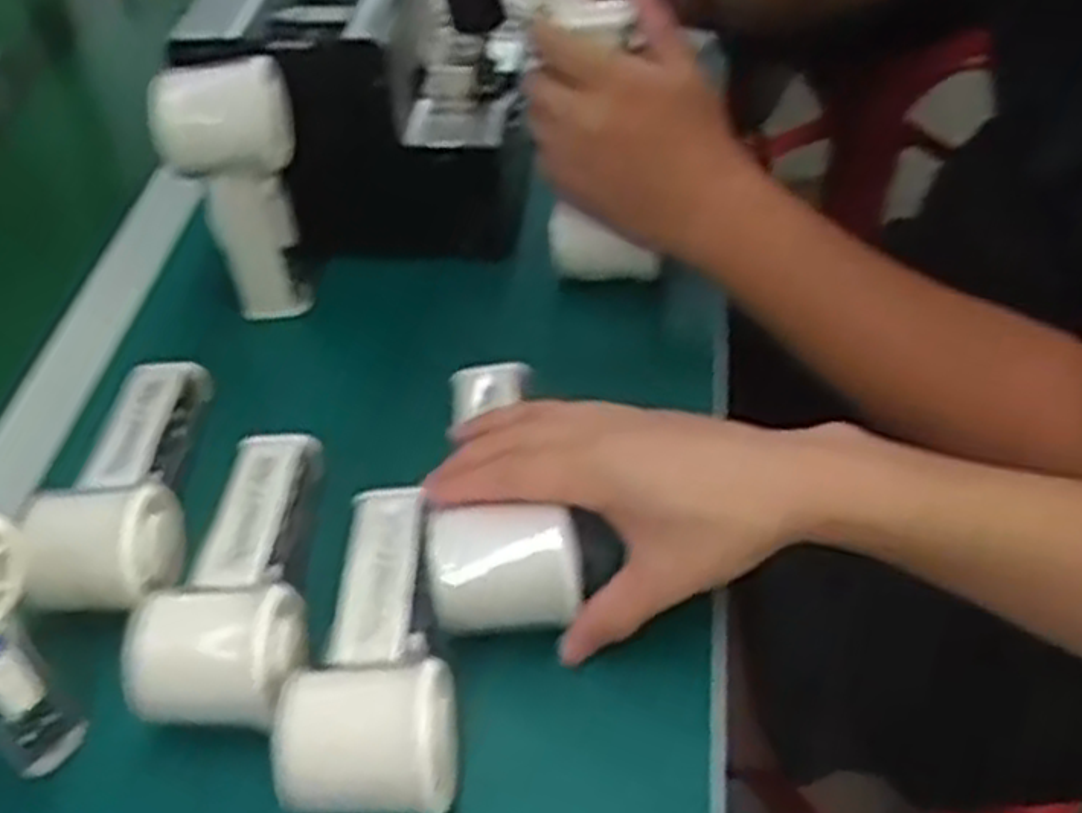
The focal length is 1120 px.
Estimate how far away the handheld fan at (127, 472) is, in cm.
53.8
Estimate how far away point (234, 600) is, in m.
0.470
